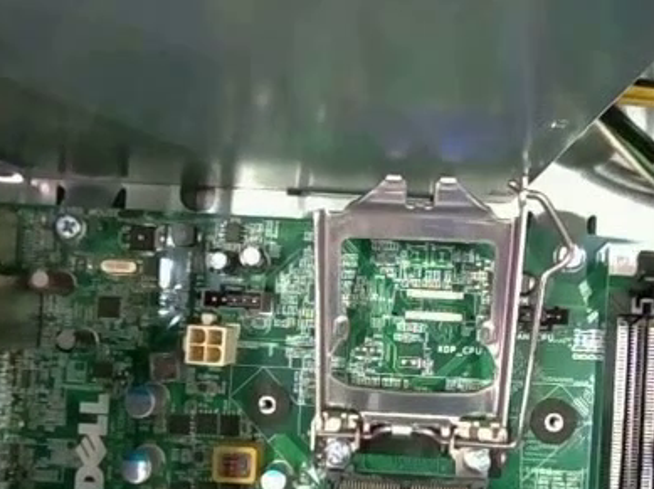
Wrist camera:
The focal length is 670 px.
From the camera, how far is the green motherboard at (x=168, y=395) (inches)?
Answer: About 7.0in from the camera.
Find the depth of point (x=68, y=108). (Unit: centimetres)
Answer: 12.5cm or so.
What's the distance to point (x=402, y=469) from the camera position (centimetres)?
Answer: The camera is 16.8cm from point (x=402, y=469).
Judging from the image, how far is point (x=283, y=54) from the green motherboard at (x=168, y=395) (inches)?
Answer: 4.5in or so.
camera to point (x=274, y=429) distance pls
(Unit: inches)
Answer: Roughly 6.8in from the viewpoint.
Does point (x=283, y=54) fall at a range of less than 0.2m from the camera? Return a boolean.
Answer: True
